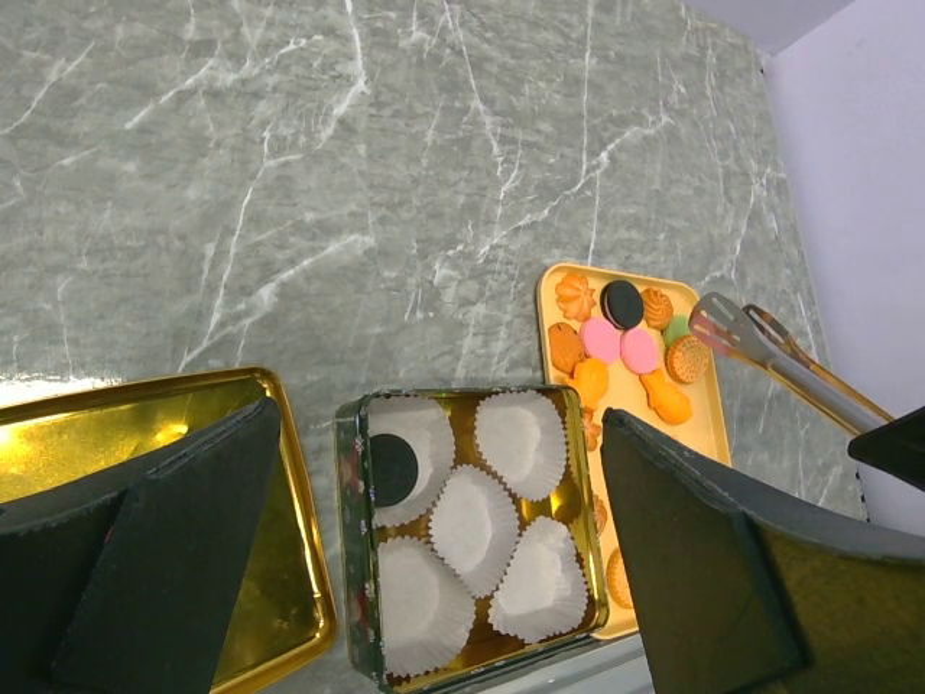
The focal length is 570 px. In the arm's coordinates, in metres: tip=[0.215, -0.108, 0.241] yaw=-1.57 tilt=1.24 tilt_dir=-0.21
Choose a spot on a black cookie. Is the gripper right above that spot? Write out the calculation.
Black cookie: pixel (393, 456)
Spot straight below the gripper: (247, 474)
Error right in the image ≈ 0.086 m
Error up in the image ≈ 0.016 m
Image right, in the arm's axes = (cos(yaw), sin(yaw)) = (cos(-1.57), sin(-1.57)) = (0.001, -1.000)
Image up, in the arm's axes = (-sin(yaw), cos(yaw)) = (1.000, 0.001)
Move = error right × image right + error up × image up = 0.086 × (0.001, -1.000) + 0.016 × (1.000, 0.001) = (0.016, -0.086) m
Target = tip + move = (0.215, -0.108) + (0.016, -0.086) = (0.231, -0.194) m
Distance to move = √(0.016² + (-0.086)²) = 0.087 m
Lined up (within 0.02 m)? 0.087 ≥ 0.02, so no
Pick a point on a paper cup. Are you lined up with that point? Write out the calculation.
Paper cup: pixel (473, 519)
Spot straight below the gripper: (247, 474)
Error right in the image ≈ 0.147 m
Error up in the image ≈ -0.022 m
Image right, in the arm's axes = (cos(yaw), sin(yaw)) = (cos(-1.57), sin(-1.57)) = (0.001, -1.000)
Image up, in the arm's axes = (-sin(yaw), cos(yaw)) = (1.000, 0.001)
Move = error right × image right + error up × image up = 0.147 × (0.001, -1.000) + (-0.022) × (1.000, 0.001) = (-0.022, -0.147) m
Target = tip + move = (0.215, -0.108) + (-0.022, -0.147) = (0.193, -0.255) m
Distance to move = √((-0.022)² + (-0.147)²) = 0.149 m
Lined up (within 0.02 m)? 0.149 ≥ 0.02, so no
